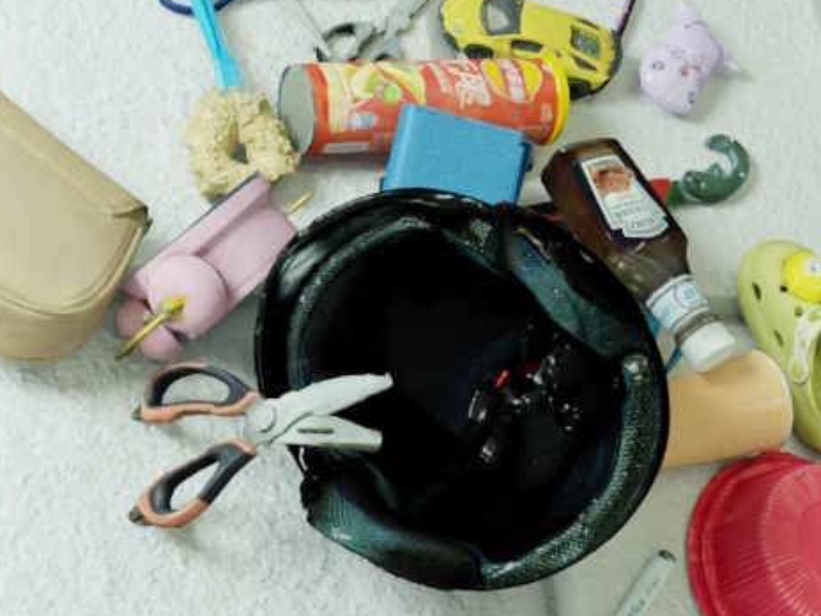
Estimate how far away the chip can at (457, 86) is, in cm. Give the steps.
Opposite edges: (275, 109), (569, 101)
True size across the line of sight ≈ 22.2 cm
Apparent size = √((569 − 275)² + (109 − 101)²) = 294 px
Focal length ≈ 1620 px
Depth = focal length × true size / apparent size = 1620 × 22.2 / 294 = 122.3 cm
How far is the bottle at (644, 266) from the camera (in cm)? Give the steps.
Opposite edges: (563, 149), (731, 358)
True size across the line of sight ≈ 19.8 cm
Apparent size = √((731 − 563)² + (358 − 149)²) = 268 px
Depth = focal length × true size / apparent size = 1620 × 19.8 / 268 = 119.7 cm
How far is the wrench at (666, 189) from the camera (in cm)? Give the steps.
Opposite edges: (550, 217), (742, 144)
True size across the line of sight ≈ 16.6 cm
Apparent size = √((742 − 550)² + (217 − 144)²) = 205 px
Depth = focal length × true size / apparent size = 1620 × 16.6 / 205 = 131.2 cm
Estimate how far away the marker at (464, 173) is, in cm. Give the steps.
Opposite edges: (386, 168), (528, 168)
True size across the line of sight ≈ 10.9 cm
Apparent size = 528 − 386 = 142 px
Depth = focal length × true size / apparent size = 1620 × 10.9 / 142 = 124.4 cm
